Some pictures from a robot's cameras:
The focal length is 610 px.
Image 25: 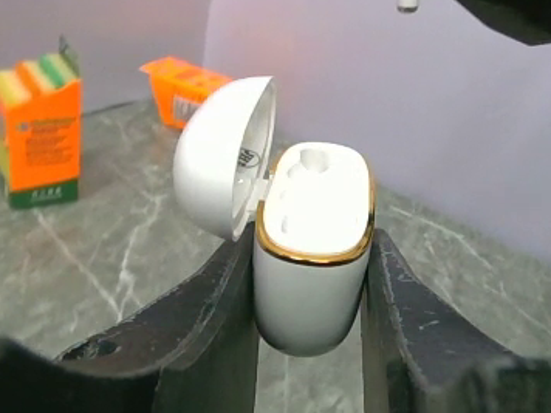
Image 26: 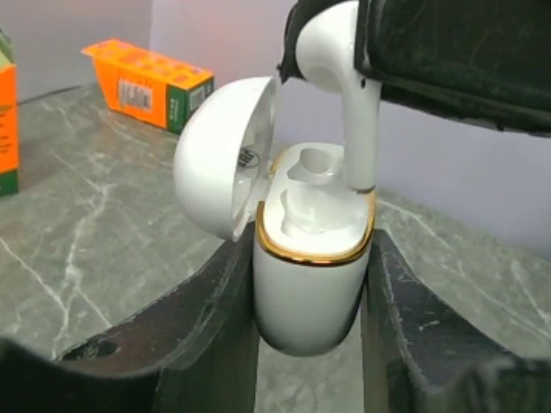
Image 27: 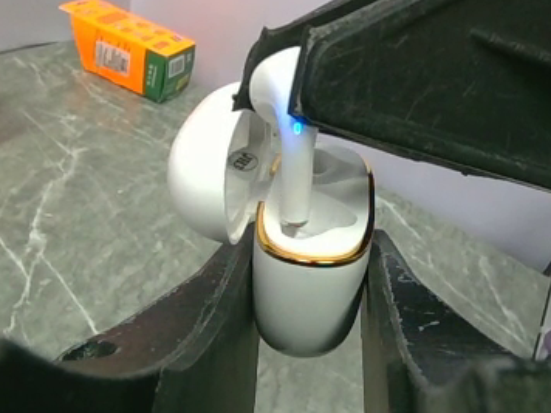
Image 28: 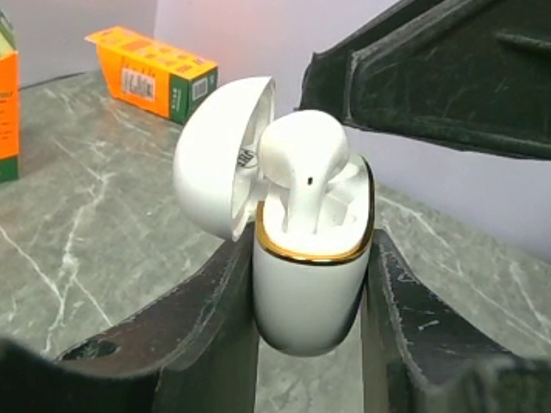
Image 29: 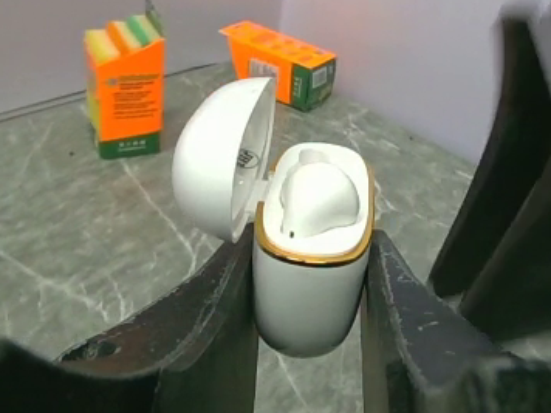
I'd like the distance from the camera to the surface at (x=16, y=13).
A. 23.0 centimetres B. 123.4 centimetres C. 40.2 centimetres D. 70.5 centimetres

D

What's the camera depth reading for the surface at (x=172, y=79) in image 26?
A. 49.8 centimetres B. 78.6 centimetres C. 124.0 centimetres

B

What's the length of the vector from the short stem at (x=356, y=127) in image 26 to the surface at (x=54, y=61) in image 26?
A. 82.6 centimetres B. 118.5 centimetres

A

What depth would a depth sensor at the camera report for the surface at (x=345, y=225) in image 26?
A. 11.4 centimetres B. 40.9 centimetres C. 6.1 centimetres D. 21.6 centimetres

A

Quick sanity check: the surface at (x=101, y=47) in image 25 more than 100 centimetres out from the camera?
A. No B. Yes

A

